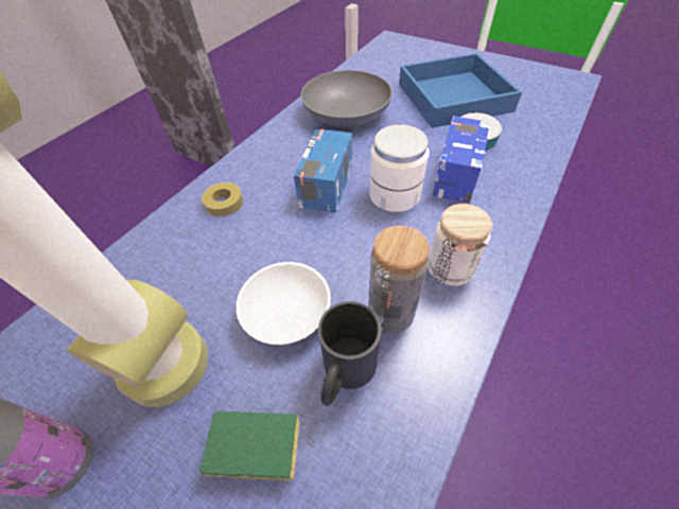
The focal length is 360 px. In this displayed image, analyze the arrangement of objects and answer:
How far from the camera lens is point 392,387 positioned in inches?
16.99

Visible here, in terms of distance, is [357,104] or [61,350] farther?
[357,104]

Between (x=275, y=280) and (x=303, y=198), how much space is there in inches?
6.29

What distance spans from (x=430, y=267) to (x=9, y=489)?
0.502 metres

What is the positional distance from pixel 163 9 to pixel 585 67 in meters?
1.546

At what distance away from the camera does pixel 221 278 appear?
1.764ft

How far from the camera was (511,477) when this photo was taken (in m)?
1.070

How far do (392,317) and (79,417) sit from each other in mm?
383

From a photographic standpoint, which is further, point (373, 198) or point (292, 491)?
point (373, 198)

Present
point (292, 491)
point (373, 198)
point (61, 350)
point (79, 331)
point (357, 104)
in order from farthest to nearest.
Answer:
point (357, 104), point (373, 198), point (61, 350), point (292, 491), point (79, 331)

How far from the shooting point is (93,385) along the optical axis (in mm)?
446

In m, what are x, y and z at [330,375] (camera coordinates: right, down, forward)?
(-0.009, 0.120, 0.361)

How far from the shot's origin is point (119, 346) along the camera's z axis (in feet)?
1.118

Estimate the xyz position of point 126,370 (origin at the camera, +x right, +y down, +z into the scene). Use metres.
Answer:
(-0.199, 0.109, 0.341)

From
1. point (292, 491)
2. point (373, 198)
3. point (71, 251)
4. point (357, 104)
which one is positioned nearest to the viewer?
point (71, 251)

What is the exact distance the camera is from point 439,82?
86.0 centimetres

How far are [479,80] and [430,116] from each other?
0.224 m

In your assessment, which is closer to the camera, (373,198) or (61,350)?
(61,350)

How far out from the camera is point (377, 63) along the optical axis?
3.073 ft

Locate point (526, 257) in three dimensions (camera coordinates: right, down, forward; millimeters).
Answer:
(278, 4, 542)

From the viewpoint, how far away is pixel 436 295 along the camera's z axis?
0.507 metres

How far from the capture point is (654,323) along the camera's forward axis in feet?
4.431

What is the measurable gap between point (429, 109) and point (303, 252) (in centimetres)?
41.9
